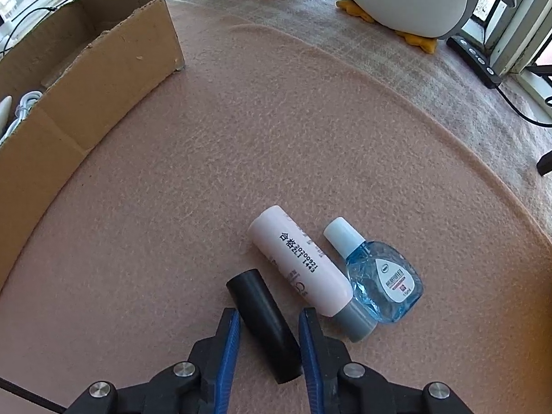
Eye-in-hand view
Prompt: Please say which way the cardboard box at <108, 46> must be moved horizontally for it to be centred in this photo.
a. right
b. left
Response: a.

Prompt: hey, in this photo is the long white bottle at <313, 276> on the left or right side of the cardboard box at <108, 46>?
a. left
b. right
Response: b.

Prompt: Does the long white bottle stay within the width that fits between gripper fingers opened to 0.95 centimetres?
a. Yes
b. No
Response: b.

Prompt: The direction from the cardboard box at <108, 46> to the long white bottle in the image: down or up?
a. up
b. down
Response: b.

